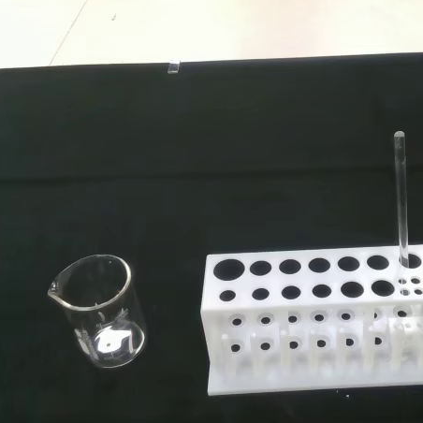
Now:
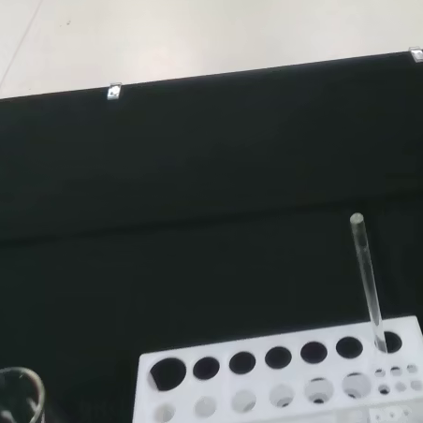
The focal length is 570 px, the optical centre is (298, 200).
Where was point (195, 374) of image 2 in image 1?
[251, 271]
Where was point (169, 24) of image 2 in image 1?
[208, 26]
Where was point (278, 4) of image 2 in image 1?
[313, 14]
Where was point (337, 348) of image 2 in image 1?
[368, 262]
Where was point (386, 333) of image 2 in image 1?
[410, 255]
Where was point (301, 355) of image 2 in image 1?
[338, 265]
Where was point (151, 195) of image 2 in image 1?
[206, 150]
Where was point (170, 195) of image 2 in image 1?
[223, 152]
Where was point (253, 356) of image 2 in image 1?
[298, 262]
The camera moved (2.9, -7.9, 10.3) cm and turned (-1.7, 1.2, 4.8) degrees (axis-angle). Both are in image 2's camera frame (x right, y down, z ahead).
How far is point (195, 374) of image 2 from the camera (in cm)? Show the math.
Match in image 1: (251, 271)
Lens distortion: small
Corrected for the turn = (251, 271) rotated by (1.7, -1.2, -4.8) degrees = (245, 258)
Shift in y = 258 − 374 = -116 px
Pixels from centre = 258 − 200 = 58 px
Depth = (focal length × move down − pixels from centre × move ahead) ÷ shift = (570 × (-7.9) − 58 × 10.3) ÷ (-116) = (-4503 − 597.4) ÷ (-116) = -5100.4 ÷ (-116) = 44.0 cm
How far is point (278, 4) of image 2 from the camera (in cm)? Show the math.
Match in image 1: (313, 14)
Lens distortion: small
Corrected for the turn = (313, 14) rotated by (1.7, -1.2, -4.8) degrees = (285, -5)
Shift in y = -5 − 4 = -9 px, too small to triangulate
Depth ≈ 280.3 cm
